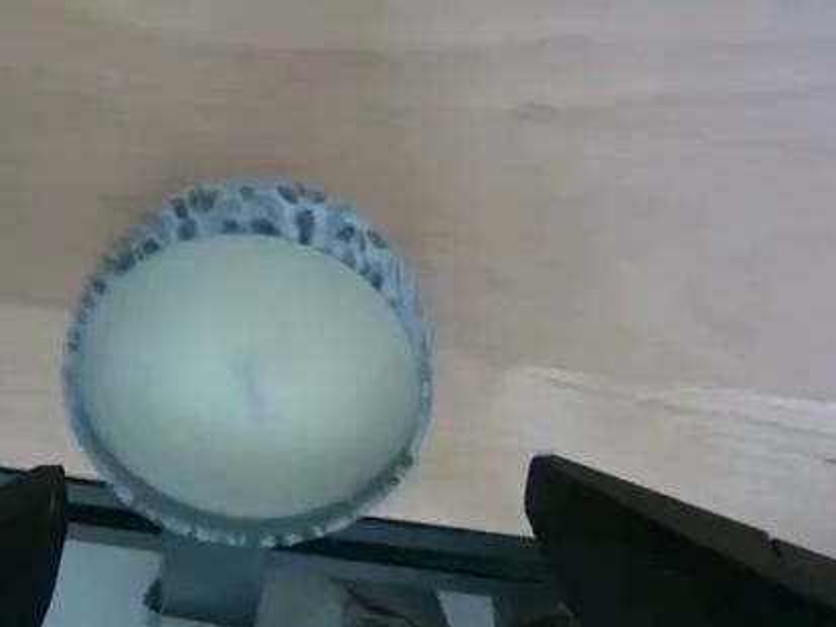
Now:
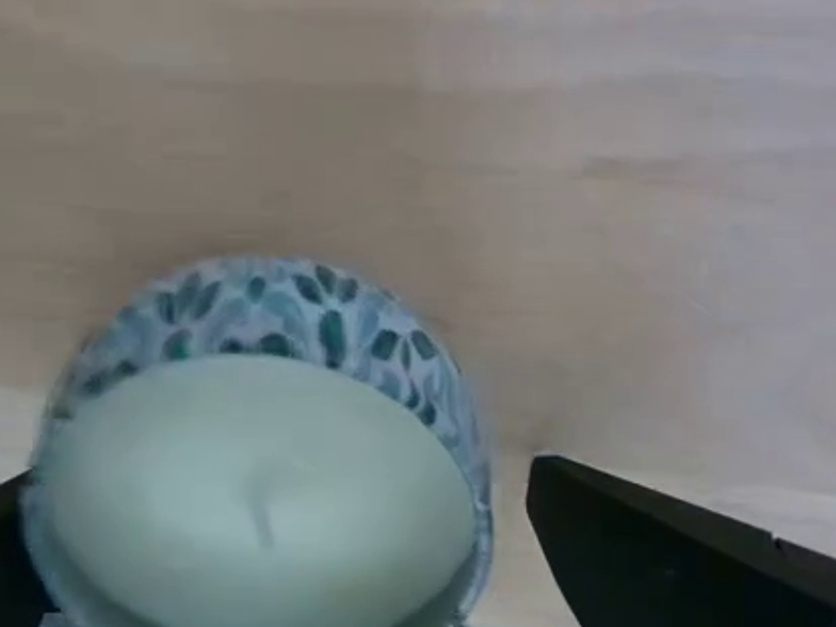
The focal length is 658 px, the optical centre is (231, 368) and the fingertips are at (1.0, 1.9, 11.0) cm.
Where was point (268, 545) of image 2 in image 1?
[260, 412]
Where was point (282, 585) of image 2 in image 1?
[265, 456]
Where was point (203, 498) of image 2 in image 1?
[202, 374]
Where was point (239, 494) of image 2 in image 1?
[233, 367]
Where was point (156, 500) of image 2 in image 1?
[164, 378]
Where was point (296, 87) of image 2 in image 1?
[284, 49]
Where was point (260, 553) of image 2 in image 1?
[249, 424]
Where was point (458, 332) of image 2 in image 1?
[411, 248]
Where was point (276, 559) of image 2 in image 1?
[263, 430]
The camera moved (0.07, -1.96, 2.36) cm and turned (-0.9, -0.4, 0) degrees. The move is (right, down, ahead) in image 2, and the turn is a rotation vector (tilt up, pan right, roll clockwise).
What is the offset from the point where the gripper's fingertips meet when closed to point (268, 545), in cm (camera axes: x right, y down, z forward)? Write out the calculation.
Same point in image 1: (260, 412)
Lens distortion: small
Without the rotation = (260, 412) rotated by (0.9, 0.4, 0) degrees = (265, 402)
Shift in y = 402 - 545 = -143 px
Pixels from centre = 402 - 368 = 34 px
Depth = (focal length * move down - pixels from centre * move ahead) / shift = (658 * (-1.96) - 34 * 2.36) / (-143) = (-1289.68 - 80.24) / (-143) = -1369.92 / (-143) = 9.6 cm
Right of the camera = (x - centre x) * depth / focal length = (268 - 231) * 9.6 / 658 = 0.5 cm
Down from the camera = (y - centre y) * depth / focal length = (545 - 368) * 9.6 / 658 = 2.6 cm
From the fingertips = (right, down, depth) - fingertips = (0.5, 2.6, 9.6) - (1.0, 1.9, 11.0) = (-0.5, 0.7, -1.4) cm
Between the fingers? yes
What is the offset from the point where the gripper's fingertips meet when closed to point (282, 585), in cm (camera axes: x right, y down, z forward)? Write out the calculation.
Same point in image 1: (265, 456)
Lens distortion: small
Without the rotation = (265, 456) rotated by (0.9, 0.4, 0) degrees = (270, 446)
Shift in y = 446 - 585 = -139 px
Pixels from centre = 446 - 368 = 78 px
Depth = (focal length * move down - pixels from centre * move ahead) / shift = (658 * (-1.96) - 78 * 2.36) / (-139) = (-1289.68 - 184.08) / (-139) = -1473.76 / (-139) = 10.6 cm
Right of the camera = (x - centre x) * depth / focal length = (282 - 231) * 10.6 / 658 = 0.8 cm
Down from the camera = (y - centre y) * depth / focal length = (585 - 368) * 10.6 / 658 = 3.5 cm
From the fingertips = (right, down, depth) - fingertips = (0.8, 3.5, 10.6) - (1.0, 1.9, 11.0) = (-0.2, 1.6, -0.4) cm
Between the fingers? maybe
